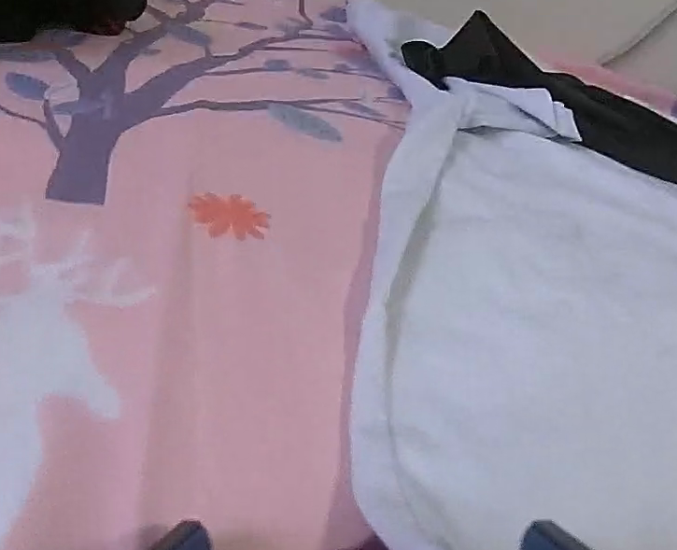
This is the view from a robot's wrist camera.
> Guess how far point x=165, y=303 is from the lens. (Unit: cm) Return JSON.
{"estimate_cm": 22.2}
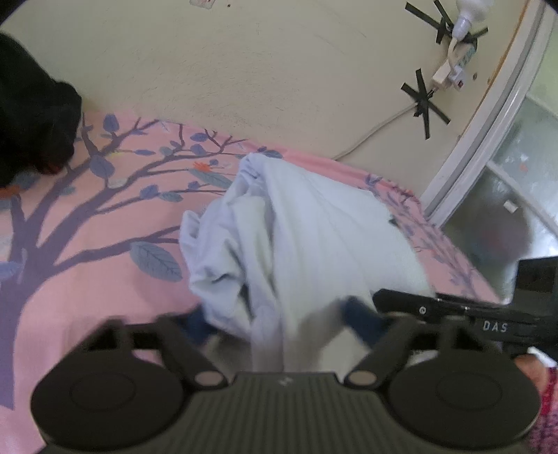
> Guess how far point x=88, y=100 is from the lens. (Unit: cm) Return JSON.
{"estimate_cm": 26.8}
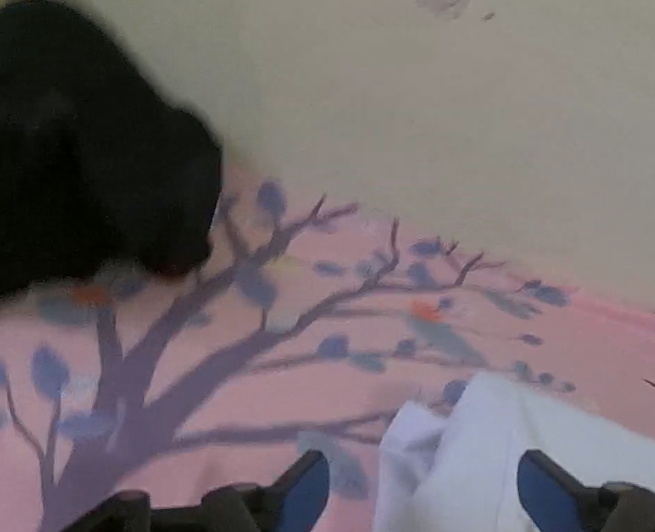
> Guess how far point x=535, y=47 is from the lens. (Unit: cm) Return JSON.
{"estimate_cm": 39.3}
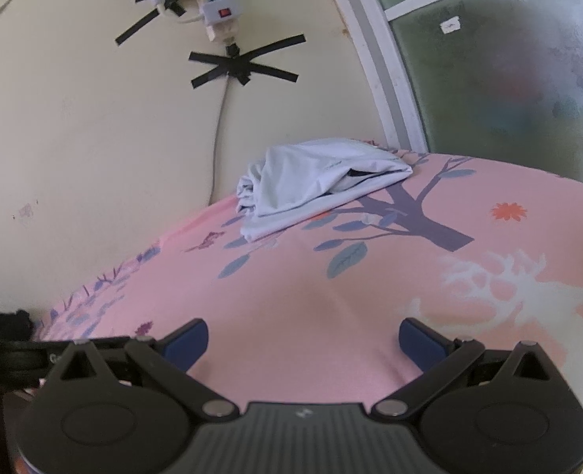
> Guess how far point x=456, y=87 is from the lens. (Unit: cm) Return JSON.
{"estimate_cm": 39.7}
